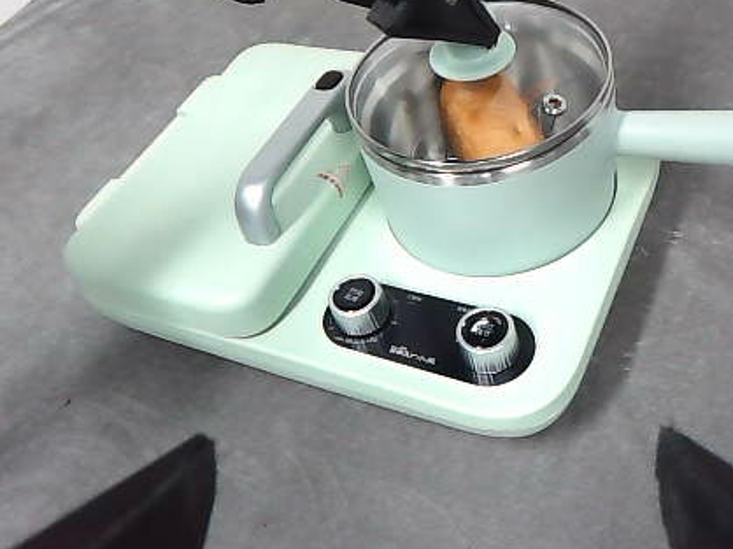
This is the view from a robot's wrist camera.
* **lateral correction for the potato at 488,118:** right
* **tool tip to the potato at 488,118 along axis:** 348 mm
